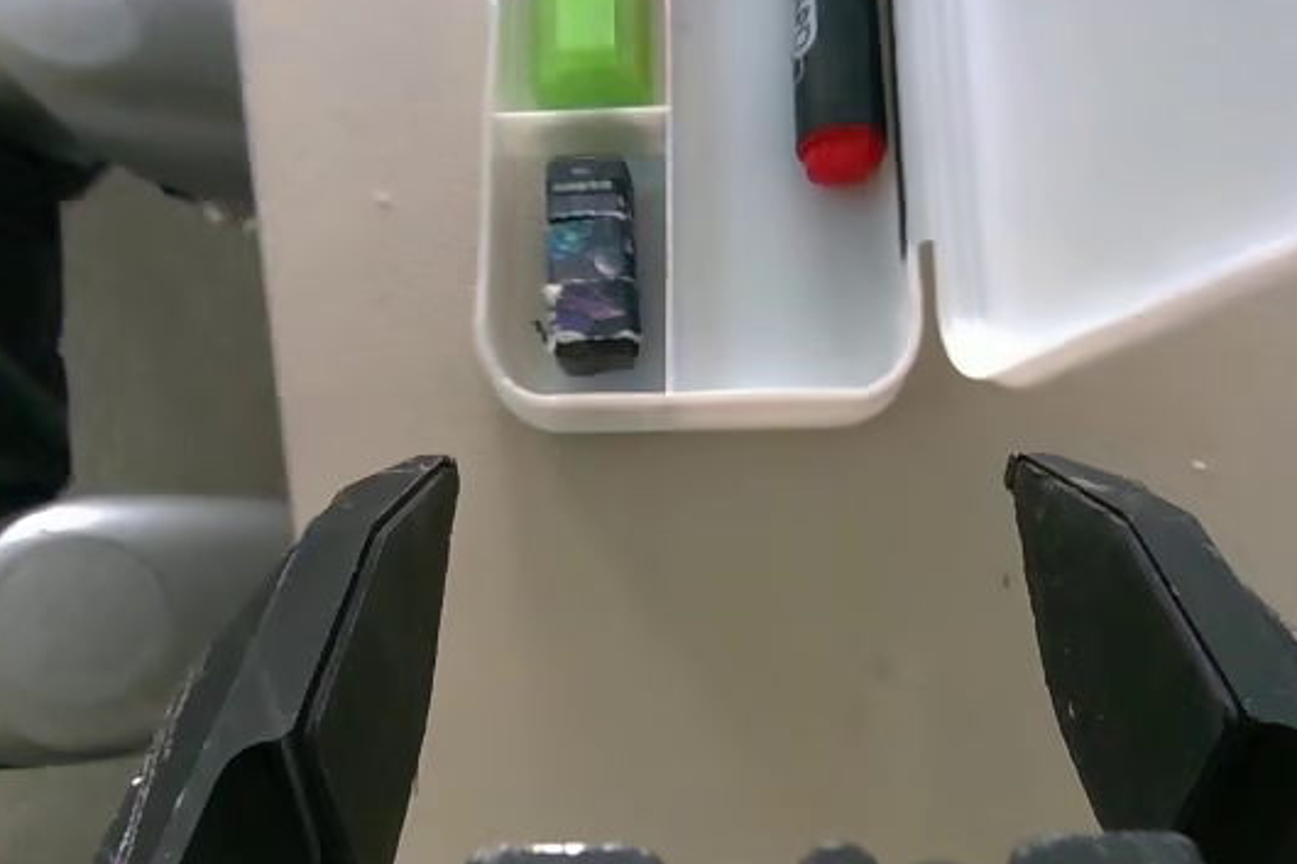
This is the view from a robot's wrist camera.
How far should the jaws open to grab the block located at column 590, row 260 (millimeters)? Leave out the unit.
18

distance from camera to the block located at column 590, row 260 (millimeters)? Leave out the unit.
191

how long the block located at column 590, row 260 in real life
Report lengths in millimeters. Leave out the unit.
44

